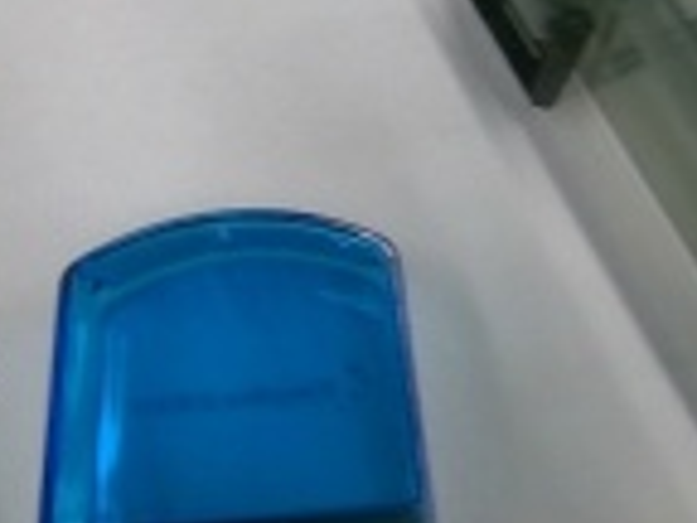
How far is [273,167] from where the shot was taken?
172 mm

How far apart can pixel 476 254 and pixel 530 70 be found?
3.0 cm

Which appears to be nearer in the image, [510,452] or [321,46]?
[510,452]

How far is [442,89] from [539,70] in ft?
0.07

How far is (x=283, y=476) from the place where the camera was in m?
0.14

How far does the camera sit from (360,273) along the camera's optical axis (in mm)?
147

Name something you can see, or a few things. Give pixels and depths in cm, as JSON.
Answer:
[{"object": "small case", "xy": [239, 447], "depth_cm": 13.8}]

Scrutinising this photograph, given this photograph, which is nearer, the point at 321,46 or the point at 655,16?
the point at 655,16

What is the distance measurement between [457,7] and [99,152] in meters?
0.07

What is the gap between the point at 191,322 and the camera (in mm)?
145

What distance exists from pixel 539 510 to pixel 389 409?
0.03m

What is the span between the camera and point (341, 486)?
5.35 inches

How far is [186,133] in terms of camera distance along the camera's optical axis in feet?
0.58

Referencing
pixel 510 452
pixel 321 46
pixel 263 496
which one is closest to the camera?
pixel 263 496

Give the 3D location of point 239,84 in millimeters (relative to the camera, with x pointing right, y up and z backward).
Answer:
(-18, 30, -178)

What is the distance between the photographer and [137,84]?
179 mm

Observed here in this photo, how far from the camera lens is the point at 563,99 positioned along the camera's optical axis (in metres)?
0.17

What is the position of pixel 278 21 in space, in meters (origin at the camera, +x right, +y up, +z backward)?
(-0.012, 0.042, -0.182)
